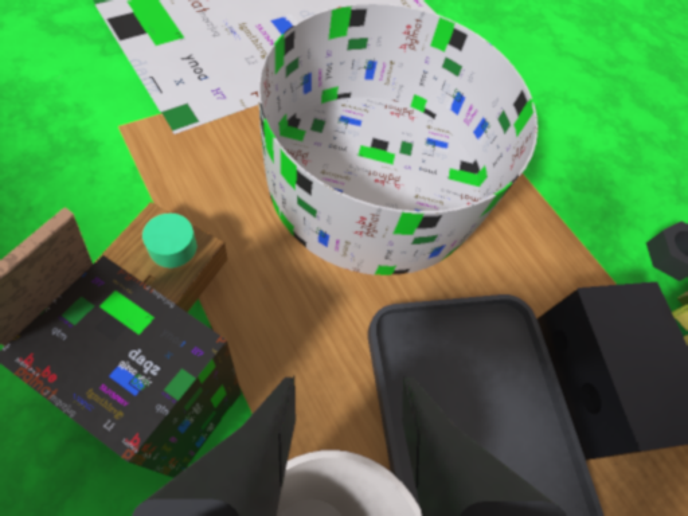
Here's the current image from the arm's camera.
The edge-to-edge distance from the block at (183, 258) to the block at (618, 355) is 22.2 centimeters.
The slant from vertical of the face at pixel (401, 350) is 90 degrees.
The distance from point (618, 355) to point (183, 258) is 26.5 centimeters.
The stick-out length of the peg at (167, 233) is 1.8 centimeters.
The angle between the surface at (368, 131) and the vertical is 90 degrees.
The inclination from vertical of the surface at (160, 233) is 90 degrees.
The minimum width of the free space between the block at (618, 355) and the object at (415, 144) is 7.1 centimeters.
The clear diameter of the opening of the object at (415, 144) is 17.8 centimeters.
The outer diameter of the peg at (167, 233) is 2.9 centimeters.
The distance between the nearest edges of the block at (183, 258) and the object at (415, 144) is 4.6 centimeters.
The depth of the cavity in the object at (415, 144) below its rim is 8.5 centimeters.
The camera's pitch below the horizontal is 61 degrees.
